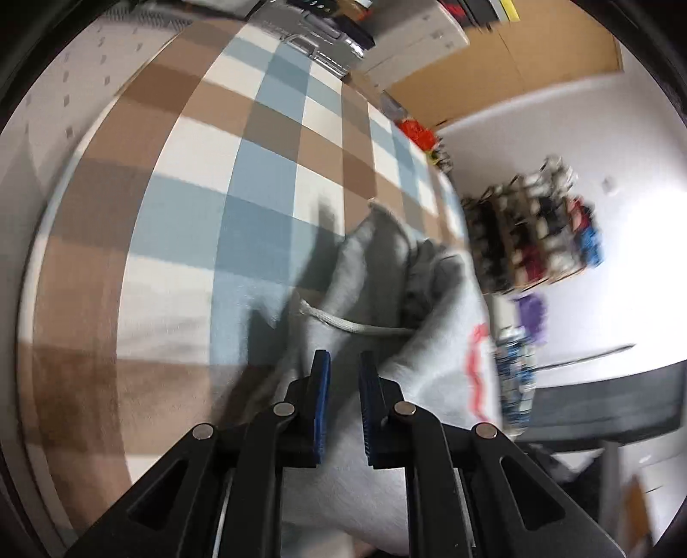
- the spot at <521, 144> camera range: 1317mm.
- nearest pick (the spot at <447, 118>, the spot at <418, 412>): The spot at <418, 412>.
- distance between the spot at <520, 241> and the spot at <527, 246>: 48mm.
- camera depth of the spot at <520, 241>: 1140mm.
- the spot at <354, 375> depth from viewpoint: 169mm.
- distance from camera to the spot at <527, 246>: 1114mm.
